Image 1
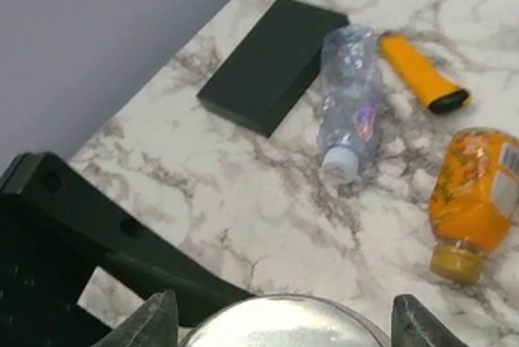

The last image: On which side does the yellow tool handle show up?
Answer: right
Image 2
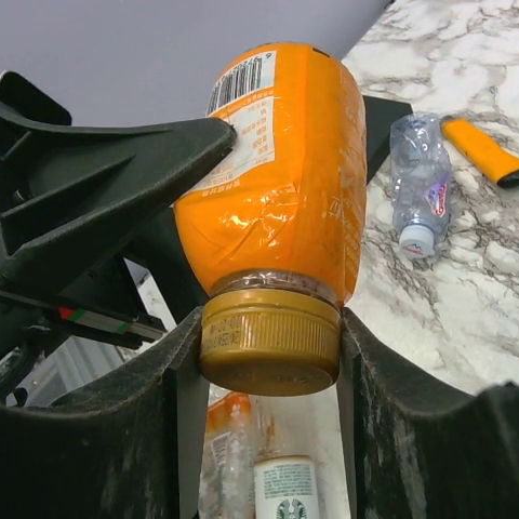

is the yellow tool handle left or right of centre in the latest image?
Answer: right
